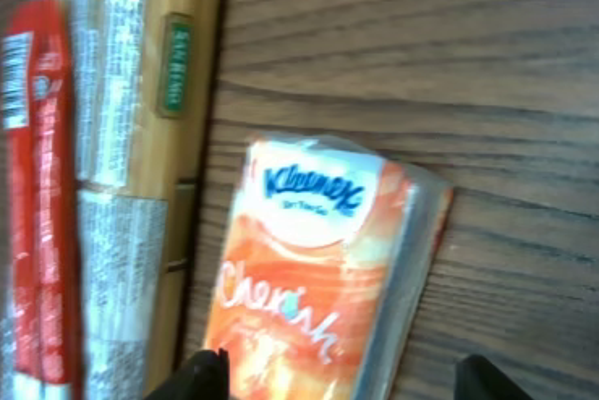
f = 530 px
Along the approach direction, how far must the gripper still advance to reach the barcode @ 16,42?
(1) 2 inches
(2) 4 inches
(2) 4 inches

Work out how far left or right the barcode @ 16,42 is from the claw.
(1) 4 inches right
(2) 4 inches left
(2) 4 inches left

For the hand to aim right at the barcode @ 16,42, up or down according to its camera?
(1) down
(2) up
(2) up

